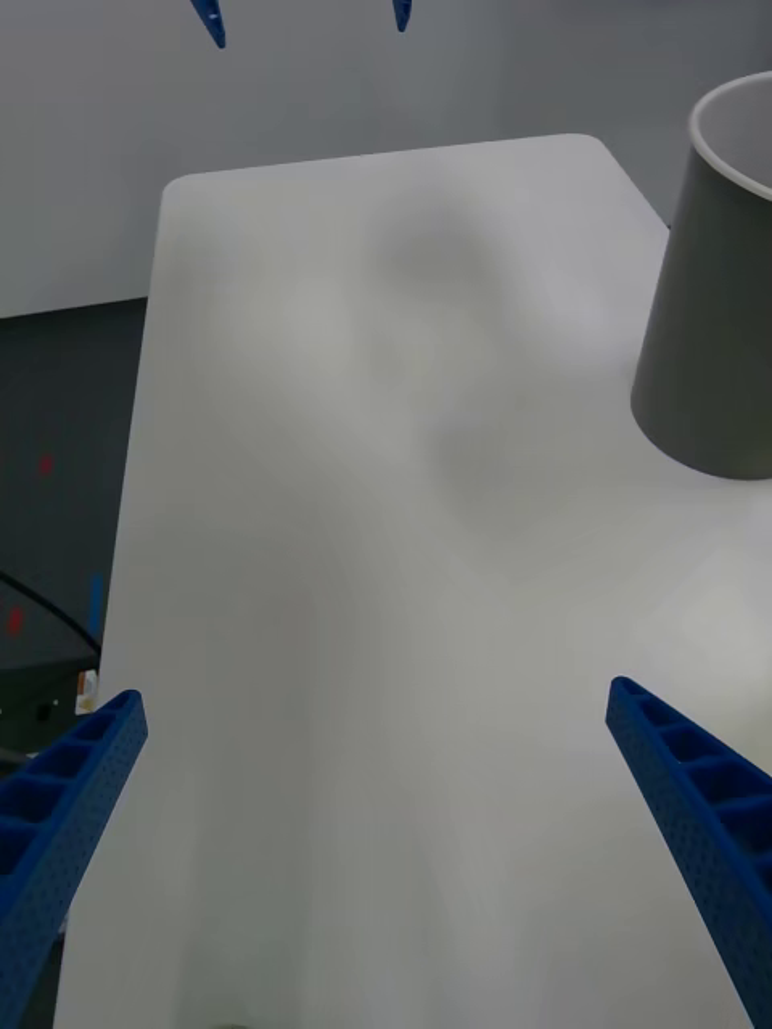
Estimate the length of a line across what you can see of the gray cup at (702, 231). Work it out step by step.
Actual span ≈ 26.3 cm
Opposite edges: (702, 100), (702, 470)
Span in the image = 470 − 100 = 370 px
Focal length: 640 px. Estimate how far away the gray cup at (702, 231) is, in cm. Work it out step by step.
Distance = focal length × actual span ÷ span in the image = 640 × 26.3 ÷ 370 = 45.5 cm
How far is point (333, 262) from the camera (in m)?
0.723
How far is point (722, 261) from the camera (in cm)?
39.1
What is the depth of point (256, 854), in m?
0.365
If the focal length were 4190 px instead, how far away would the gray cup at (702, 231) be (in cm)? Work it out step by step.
Distance = focal length × actual span ÷ span in the image = 4190 × 26.3 ÷ 370 = 297.8 cm
